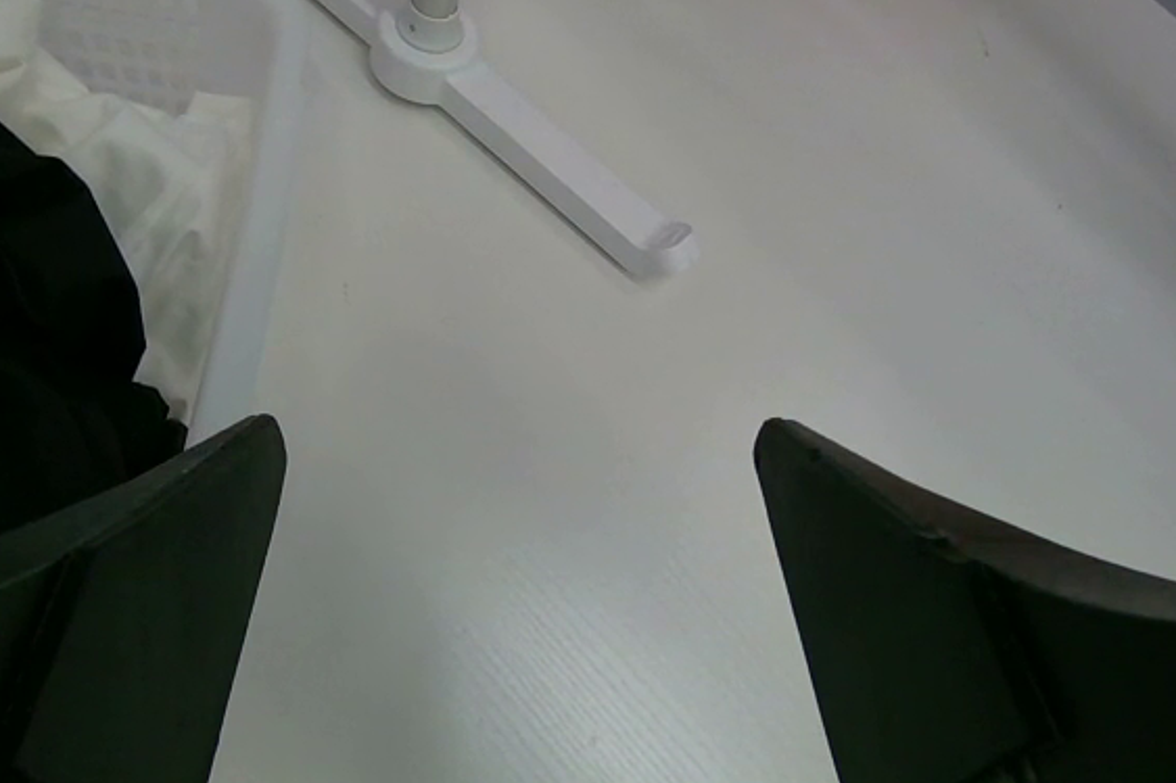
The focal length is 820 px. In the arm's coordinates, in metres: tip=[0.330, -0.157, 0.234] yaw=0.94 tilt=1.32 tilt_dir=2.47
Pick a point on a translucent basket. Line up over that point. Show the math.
Translucent basket: at (153, 26)
Spot straight below the gripper: (440, 607)
Error right in the picture ≈ -0.142 m
Error up in the picture ≈ 0.222 m
Picture right, in the arm's axes = (cos(yaw), sin(yaw)) = (cos(0.94), sin(0.94)) = (0.590, 0.808)
Picture up, in the arm's axes = (-sin(yaw), cos(yaw)) = (-0.808, 0.590)
Move = error right × picture right + error up × picture up = -0.142 × (0.590, 0.808) + 0.222 × (-0.808, 0.590) = (-0.263, 0.016) m
New position = tip + move = (0.330, -0.157) + (-0.263, 0.016) = (0.067, -0.141) m
Length of the move = √((-0.263)² + 0.016²) = 0.263 m
Lined up already (within 0.02 m)? 0.263 ≥ 0.02, so no
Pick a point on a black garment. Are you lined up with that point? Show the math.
Black garment: at (5, 408)
Spot straight below the gripper: (440, 607)
Error right in the picture ≈ -0.125 m
Error up in the picture ≈ 0.026 m
Picture right, in the arm's axes = (cos(yaw), sin(yaw)) = (cos(0.94), sin(0.94)) = (0.590, 0.808)
Picture up, in the arm's axes = (-sin(yaw), cos(yaw)) = (-0.808, 0.590)
Move = error right × picture right + error up × picture up = -0.125 × (0.590, 0.808) + 0.026 × (-0.808, 0.590) = (-0.095, -0.086) m
New position = tip + move = (0.330, -0.157) + (-0.095, -0.086) = (0.235, -0.243) m
Length of the move = √((-0.095)² + (-0.086)²) = 0.128 m
Lined up (within 0.02 m)? 0.128 ≥ 0.02, so no
